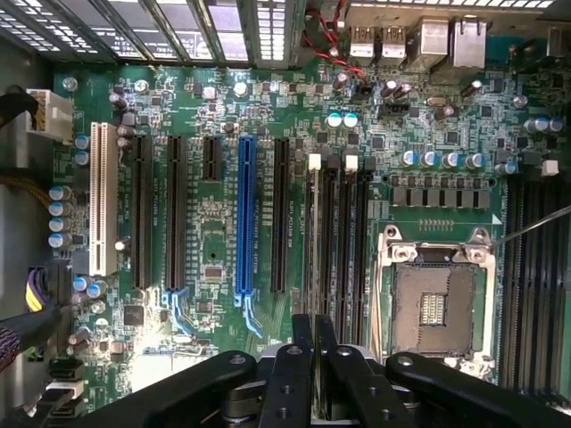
From the camera's point of view, is the spot at (258, 46) or the motherboard at (215, 232) farther away? -> The motherboard at (215, 232).
The spot at (399, 224) — depth? [m] -> 0.214m.
Tell me how far it is between the motherboard at (215, 232) and the spot at (102, 162). [m] -> 0.074m.
